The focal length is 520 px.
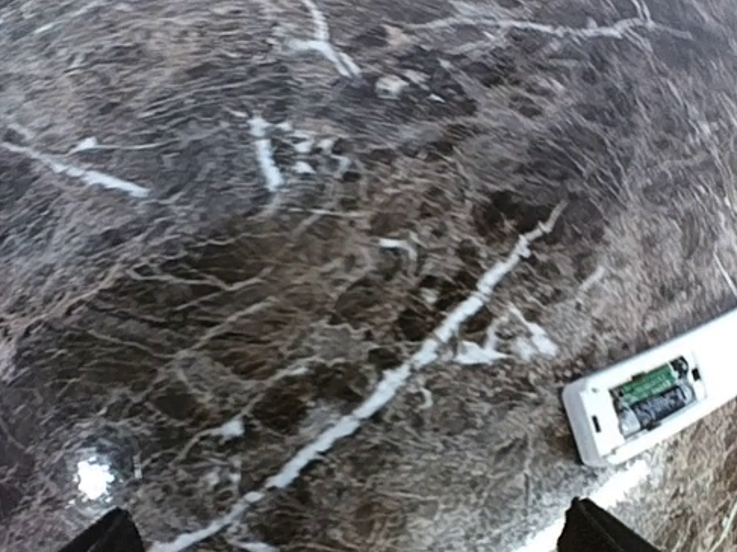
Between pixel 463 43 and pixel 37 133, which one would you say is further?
pixel 463 43

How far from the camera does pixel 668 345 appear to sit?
0.191 metres

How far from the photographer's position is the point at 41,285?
0.179 m

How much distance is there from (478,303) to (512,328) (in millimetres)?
17

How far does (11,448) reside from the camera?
0.513 ft

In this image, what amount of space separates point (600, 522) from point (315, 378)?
121mm

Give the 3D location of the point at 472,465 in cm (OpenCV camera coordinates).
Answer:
(3.9, 7.0, 18.3)

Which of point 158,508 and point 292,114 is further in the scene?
point 292,114

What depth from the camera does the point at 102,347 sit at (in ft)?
0.578

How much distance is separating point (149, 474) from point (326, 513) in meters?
0.064

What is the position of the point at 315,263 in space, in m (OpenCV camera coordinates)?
(-0.021, -0.005, 0.201)

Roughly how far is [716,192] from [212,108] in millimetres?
276

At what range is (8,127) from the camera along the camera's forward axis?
0.656ft

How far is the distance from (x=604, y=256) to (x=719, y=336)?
6.7 cm

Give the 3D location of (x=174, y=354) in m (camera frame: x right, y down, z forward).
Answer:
(-0.071, 0.029, 0.180)

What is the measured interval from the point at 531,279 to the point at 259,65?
0.159 m

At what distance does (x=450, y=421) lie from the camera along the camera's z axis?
7.40 inches

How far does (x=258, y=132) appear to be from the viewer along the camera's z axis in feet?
0.712

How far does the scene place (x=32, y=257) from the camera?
182mm

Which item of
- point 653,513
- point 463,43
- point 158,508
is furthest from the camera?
point 463,43

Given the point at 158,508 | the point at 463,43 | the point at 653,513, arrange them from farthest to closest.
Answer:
the point at 463,43 > the point at 653,513 > the point at 158,508

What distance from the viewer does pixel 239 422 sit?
17.6cm

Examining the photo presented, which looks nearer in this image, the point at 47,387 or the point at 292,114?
the point at 47,387
